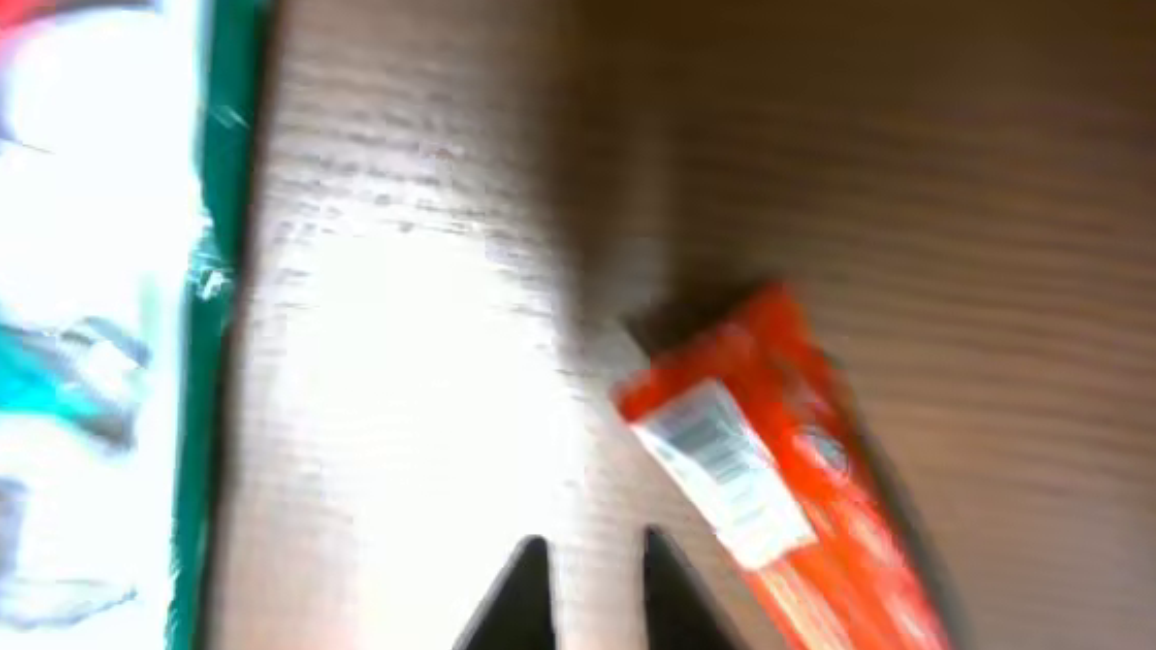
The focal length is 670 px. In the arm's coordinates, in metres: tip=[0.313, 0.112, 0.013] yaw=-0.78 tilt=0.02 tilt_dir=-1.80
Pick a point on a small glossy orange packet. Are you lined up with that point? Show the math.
Small glossy orange packet: at (733, 409)
Spot straight below the gripper: (576, 467)
Error right in the picture ≈ 0.026 m
Error up in the picture ≈ 0.017 m
Picture right, in the arm's axes = (cos(yaw), sin(yaw)) = (cos(-0.78), sin(-0.78)) = (0.711, -0.703)
Picture up, in the arm's axes = (-sin(yaw), cos(yaw)) = (0.703, 0.711)
Move = error right × picture right + error up × picture up = 0.026 × (0.711, -0.703) + 0.017 × (0.703, 0.711) = (0.030, -0.006) m
Goal = tip + move = (0.313, 0.112) + (0.030, -0.006) = (0.343, 0.106) m
Distance to move = √(0.030² + (-0.006)²) = 0.031 m
Lined up (within 0.02 m)? 0.031 ≥ 0.02, so no
